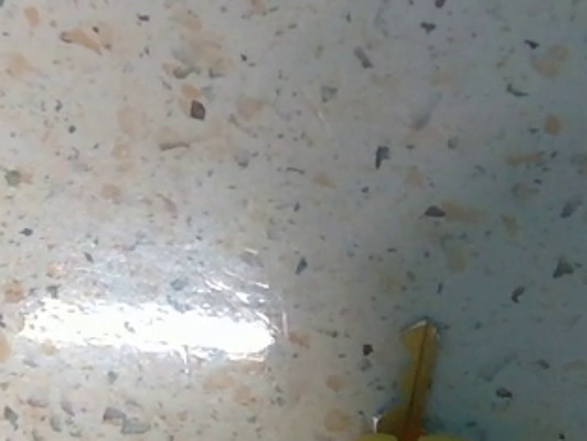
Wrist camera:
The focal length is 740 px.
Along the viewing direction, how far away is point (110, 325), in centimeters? 9.9 centimeters.
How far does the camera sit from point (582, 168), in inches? 3.1 inches.
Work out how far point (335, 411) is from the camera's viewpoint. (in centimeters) 9.6 centimeters.
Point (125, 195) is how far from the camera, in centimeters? 9.3 centimeters.
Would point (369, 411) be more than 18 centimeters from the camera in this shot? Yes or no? No.
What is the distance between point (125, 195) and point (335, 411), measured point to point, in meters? 0.038 meters.
